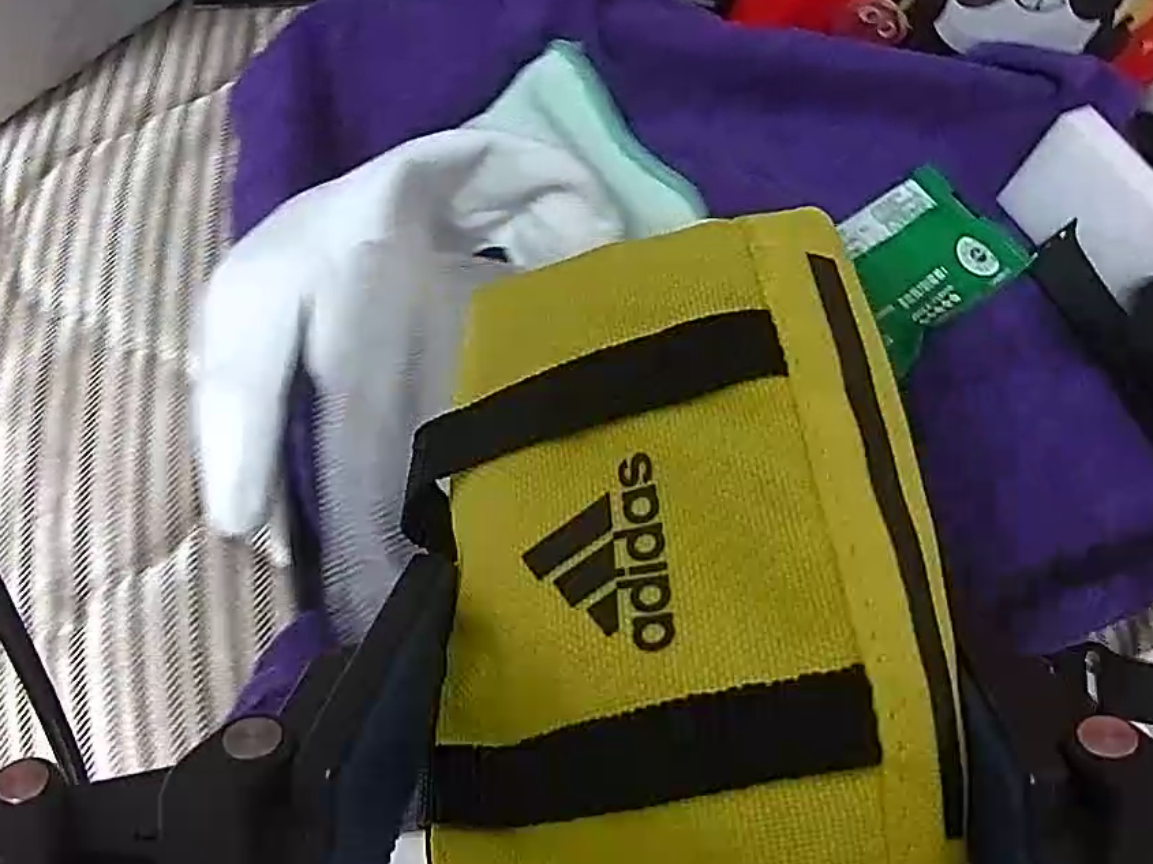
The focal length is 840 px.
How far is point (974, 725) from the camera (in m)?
0.079
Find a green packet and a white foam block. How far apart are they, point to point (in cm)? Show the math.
Green packet: at (929, 255), depth ≈ 28.2 cm
White foam block: at (1081, 175), depth ≈ 28.6 cm
Offset across the image ≈ 7.2 cm
Depth offset = 28.6 − 28.2 = 0.4 cm
Total distance = √(offset across the image² + depth offset²) = √(7.2² + 0.4²) = 7.2 cm
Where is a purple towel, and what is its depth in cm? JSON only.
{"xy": [1034, 466], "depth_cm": 25.7}
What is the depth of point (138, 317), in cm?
19.3
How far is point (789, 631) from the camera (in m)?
0.087
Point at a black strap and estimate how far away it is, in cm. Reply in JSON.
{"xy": [815, 724], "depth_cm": 8.2}
